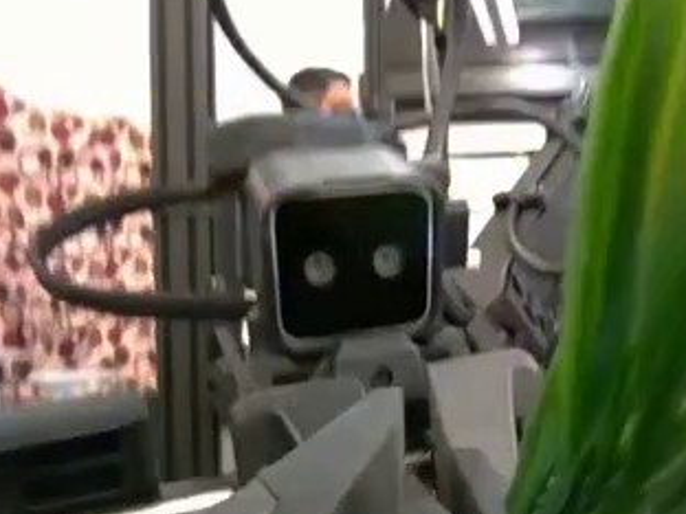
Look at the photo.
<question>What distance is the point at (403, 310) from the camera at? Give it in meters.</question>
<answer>about 0.193 m</answer>
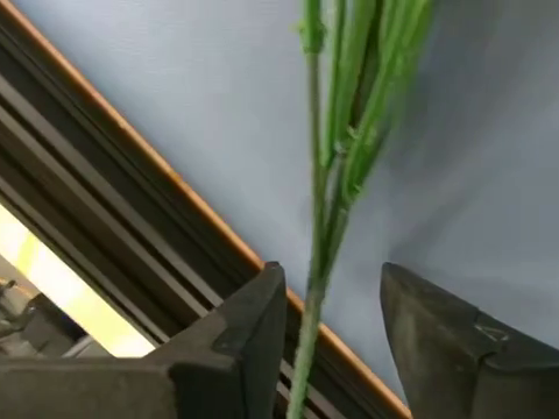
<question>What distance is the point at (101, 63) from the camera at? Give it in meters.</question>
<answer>about 0.120 m</answer>
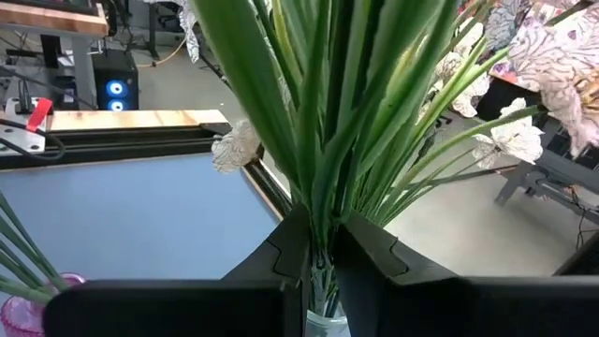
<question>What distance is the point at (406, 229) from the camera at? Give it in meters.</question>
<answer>about 1.916 m</answer>
